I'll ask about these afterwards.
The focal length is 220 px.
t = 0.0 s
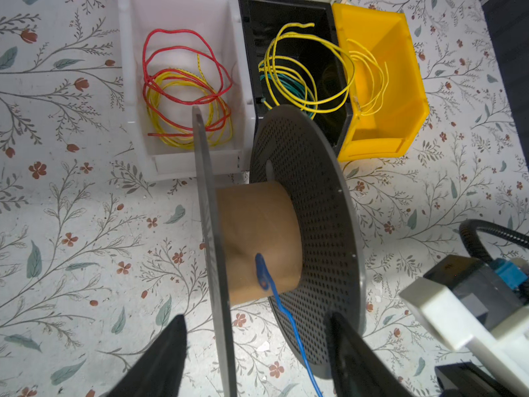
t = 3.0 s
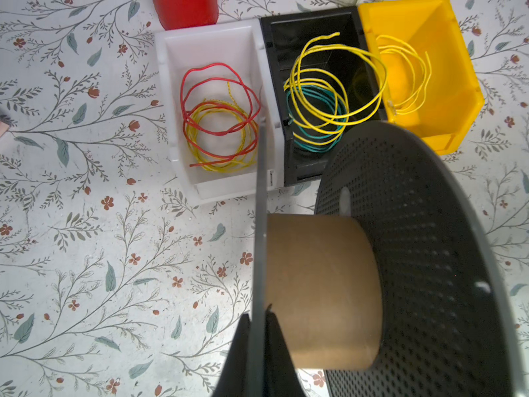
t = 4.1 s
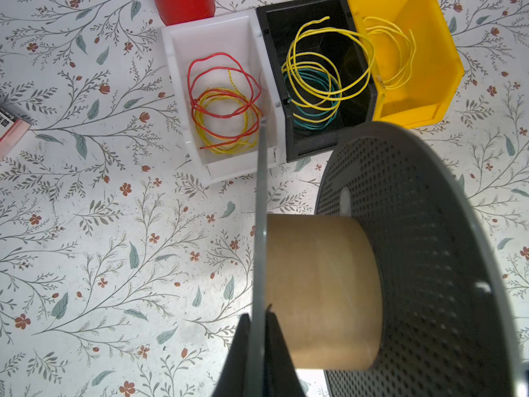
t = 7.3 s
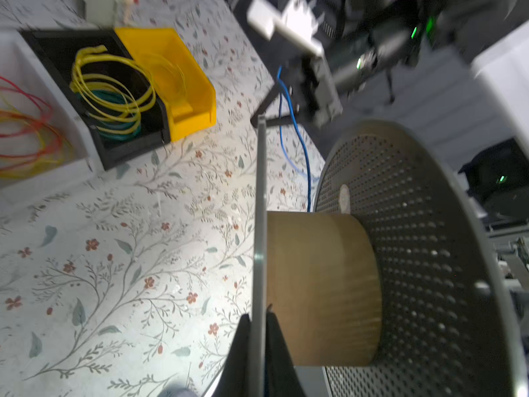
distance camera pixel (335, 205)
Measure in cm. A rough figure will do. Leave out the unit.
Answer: 16
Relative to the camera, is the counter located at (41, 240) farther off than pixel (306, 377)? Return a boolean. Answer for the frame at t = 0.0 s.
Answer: False
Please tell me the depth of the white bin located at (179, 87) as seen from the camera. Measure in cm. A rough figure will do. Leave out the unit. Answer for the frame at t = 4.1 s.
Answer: 26
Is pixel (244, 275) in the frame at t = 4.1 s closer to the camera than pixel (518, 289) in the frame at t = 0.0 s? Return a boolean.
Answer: False
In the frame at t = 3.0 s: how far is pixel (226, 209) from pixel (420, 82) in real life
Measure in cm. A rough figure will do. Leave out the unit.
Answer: 33
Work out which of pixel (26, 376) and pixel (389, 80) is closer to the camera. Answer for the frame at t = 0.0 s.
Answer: pixel (26, 376)
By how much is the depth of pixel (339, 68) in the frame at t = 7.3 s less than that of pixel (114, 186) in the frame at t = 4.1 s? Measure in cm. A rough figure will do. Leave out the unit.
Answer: 6
